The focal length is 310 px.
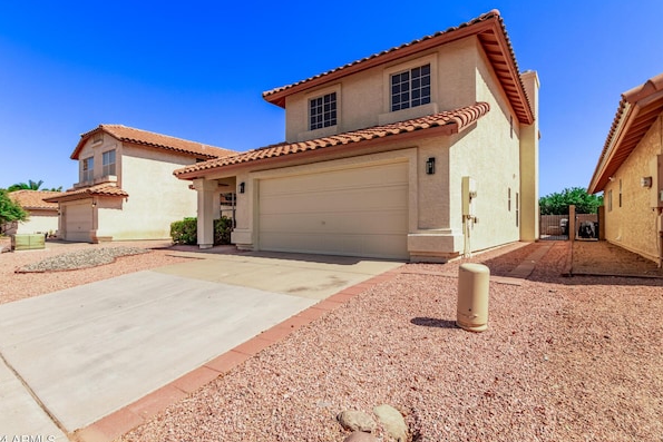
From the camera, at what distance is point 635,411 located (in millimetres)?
2178

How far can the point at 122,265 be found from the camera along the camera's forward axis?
8714 mm

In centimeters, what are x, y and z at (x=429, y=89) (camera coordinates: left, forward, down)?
(-300, 954, -401)

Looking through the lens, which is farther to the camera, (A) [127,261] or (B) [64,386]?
(A) [127,261]

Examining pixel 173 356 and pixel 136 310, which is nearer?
pixel 173 356

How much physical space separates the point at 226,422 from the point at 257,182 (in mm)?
9813

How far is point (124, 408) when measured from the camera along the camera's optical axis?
8.27 feet

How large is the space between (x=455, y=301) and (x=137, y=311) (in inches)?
193

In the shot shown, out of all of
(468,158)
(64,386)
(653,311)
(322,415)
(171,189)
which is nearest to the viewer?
(322,415)

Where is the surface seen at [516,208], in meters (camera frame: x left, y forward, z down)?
(-9.20, 15.42, -0.61)

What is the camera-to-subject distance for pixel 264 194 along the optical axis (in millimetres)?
11292

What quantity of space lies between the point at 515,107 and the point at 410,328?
575 inches

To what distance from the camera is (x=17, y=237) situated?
14.4m

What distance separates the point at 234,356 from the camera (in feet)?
10.6

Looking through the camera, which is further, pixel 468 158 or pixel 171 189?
pixel 171 189

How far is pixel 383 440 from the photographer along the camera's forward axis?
2025 mm

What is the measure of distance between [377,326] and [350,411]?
1606 mm

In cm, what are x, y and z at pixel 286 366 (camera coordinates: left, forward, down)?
(42, 293, 138)

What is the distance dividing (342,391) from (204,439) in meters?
1.04

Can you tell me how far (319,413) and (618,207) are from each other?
56.7 feet

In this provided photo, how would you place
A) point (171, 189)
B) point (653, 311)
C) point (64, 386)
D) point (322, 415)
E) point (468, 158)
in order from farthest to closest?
point (171, 189), point (468, 158), point (653, 311), point (64, 386), point (322, 415)

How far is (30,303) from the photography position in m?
5.51

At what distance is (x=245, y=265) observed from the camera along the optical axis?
8072mm
